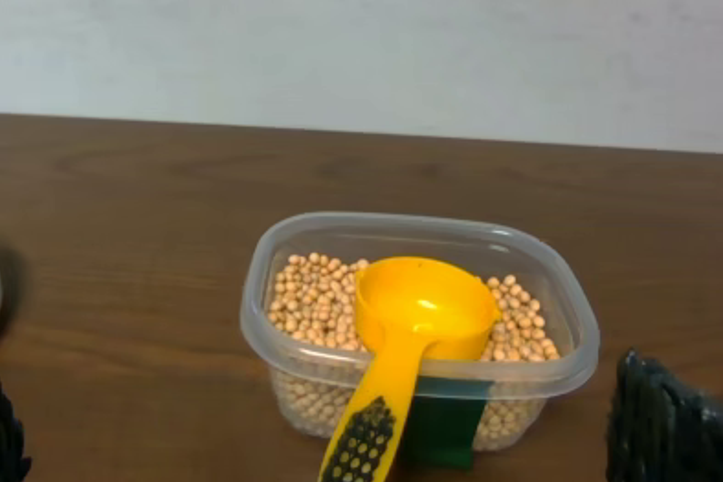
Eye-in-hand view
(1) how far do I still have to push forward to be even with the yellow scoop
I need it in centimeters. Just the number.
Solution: 16.8
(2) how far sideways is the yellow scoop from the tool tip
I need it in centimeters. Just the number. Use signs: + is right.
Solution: 6.0
